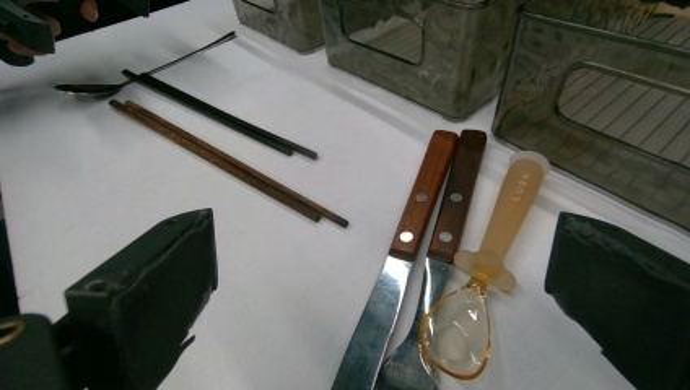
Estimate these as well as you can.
The wooden-handled knife seen at (410, 220) has a depth from the camera of 7.0in.
The camera sees the metal spoon seen at (95, 90) at a depth of 13.1in.
In this photo, of the wooden-handled fork seen at (451, 213) and pixel (464, 143), the more distant one is pixel (464, 143).
Looking through the camera, the amber plastic spoon seen at (495, 236) is about 6.3in away.
Measured from the camera, pixel (539, 195) is 7.5in away.
Weighing pixel (244, 286) against pixel (357, 153) for camera distance, the nearer is pixel (244, 286).
Pixel (199, 239) sits 3.2in from the camera.
